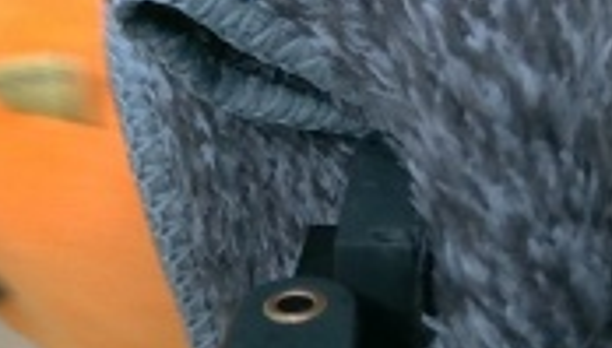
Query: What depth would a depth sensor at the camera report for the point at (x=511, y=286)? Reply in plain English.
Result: The point at (x=511, y=286) sits about 7.0 cm away.
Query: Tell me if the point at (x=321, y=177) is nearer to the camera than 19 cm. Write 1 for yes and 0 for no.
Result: 1
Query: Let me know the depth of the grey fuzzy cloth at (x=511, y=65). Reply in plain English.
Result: Somewhere near 7.0 cm.
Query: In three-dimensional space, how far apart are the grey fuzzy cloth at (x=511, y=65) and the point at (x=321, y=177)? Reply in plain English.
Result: Approximately 3.7 cm.
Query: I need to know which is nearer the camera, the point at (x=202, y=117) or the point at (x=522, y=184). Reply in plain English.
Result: The point at (x=522, y=184) sits closer.
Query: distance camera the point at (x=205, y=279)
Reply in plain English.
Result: It's roughly 10.6 cm from the lens.
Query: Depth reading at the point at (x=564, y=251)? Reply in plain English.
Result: Approximately 6.9 cm.
